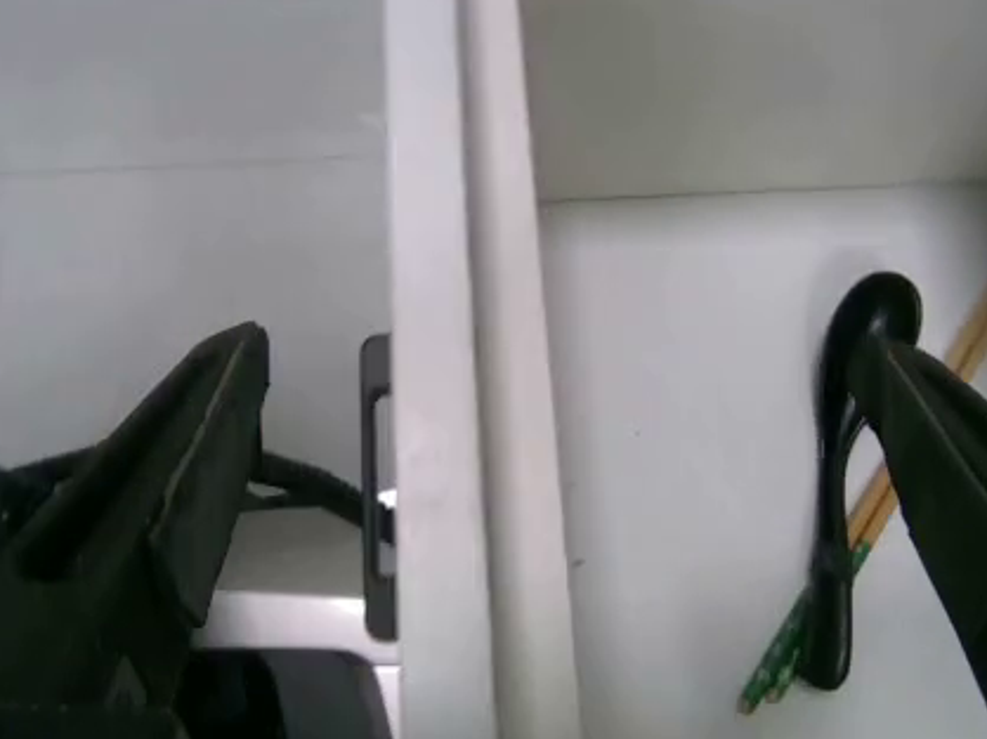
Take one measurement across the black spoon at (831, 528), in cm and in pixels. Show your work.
Real span ≈ 16.5 cm
Endpoints: (801, 677), (884, 272)
Span in pixels = √((884 − 801)² + (677 − 272)²) = 413 px
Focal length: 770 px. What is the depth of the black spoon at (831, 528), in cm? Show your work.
Distance from the camera = focal length × real span / span in pixels = 770 × 16.5 / 413 = 30.8 cm
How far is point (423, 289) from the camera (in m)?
0.173
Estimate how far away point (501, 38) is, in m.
0.221
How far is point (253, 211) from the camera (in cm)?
71.4
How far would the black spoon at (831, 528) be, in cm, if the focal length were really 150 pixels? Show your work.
Distance from the camera = focal length × real span / span in pixels = 150 × 16.5 / 413 = 6.0 cm
